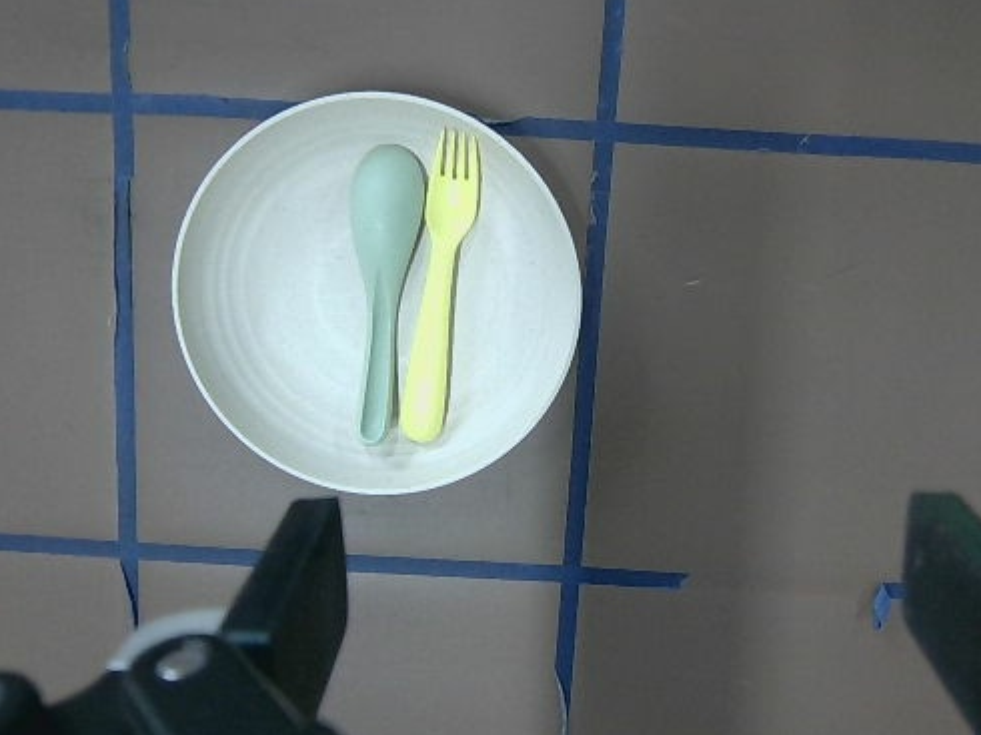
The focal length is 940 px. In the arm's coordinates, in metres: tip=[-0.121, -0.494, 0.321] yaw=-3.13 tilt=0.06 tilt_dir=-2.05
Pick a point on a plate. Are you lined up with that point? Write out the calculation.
Plate: at (269, 291)
Going straight down, the gripper lands at: (574, 278)
Gap right in the image ≈ -0.154 m
Gap up in the image ≈ -0.007 m
Image right, in the arm's axes = (cos(yaw), sin(yaw)) = (cos(-3.13), sin(-3.13)) = (-1.000, -0.012)
Image up, in the arm's axes = (-sin(yaw), cos(yaw)) = (0.012, -1.000)
Move = gap right * image right + gap up * image up = -0.154 * (-1.000, -0.012) + (-0.007) * (0.012, -1.000) = (0.154, 0.009) m
Goal = tip + move = (-0.121, -0.494) + (0.154, 0.009) = (0.033, -0.485) m
Distance to move = sqrt(0.154^2 + 0.009^2) = 0.154 m
Lined up (within 0.02 m)? 0.154 >= 0.02, so no
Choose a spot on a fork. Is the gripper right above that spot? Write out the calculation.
Fork: at (455, 167)
Going straight down, the gripper lands at: (574, 278)
Gap right in the image ≈ -0.057 m
Gap up in the image ≈ 0.055 m
Image right, in the arm's axes = (cos(yaw), sin(yaw)) = (cos(-3.13), sin(-3.13)) = (-1.000, -0.012)
Image up, in the arm's axes = (-sin(yaw), cos(yaw)) = (0.012, -1.000)
Move = gap right * image right + gap up * image up = -0.057 * (-1.000, -0.012) + 0.055 * (0.012, -1.000) = (0.058, -0.054) m
Goal = tip + move = (-0.121, -0.494) + (0.058, -0.054) = (-0.063, -0.548) m
Distance to move = sqrt(0.058^2 + (-0.054)^2) = 0.079 m
Lined up (within 0.02 m)? 0.079 >= 0.02, so no
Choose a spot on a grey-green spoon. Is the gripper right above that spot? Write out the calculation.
Grey-green spoon: at (389, 185)
Going straight down, the gripper lands at: (574, 278)
Gap right in the image ≈ -0.089 m
Gap up in the image ≈ 0.046 m
Image right, in the arm's axes = (cos(yaw), sin(yaw)) = (cos(-3.13), sin(-3.13)) = (-1.000, -0.012)
Image up, in the arm's axes = (-sin(yaw), cos(yaw)) = (0.012, -1.000)
Move = gap right * image right + gap up * image up = -0.089 * (-1.000, -0.012) + 0.046 * (0.012, -1.000) = (0.090, -0.045) m
Goal = tip + move = (-0.121, -0.494) + (0.090, -0.045) = (-0.031, -0.539) m
Distance to move = sqrt(0.090^2 + (-0.045)^2) = 0.101 m
Lined up (within 0.02 m)? 0.101 >= 0.02, so no
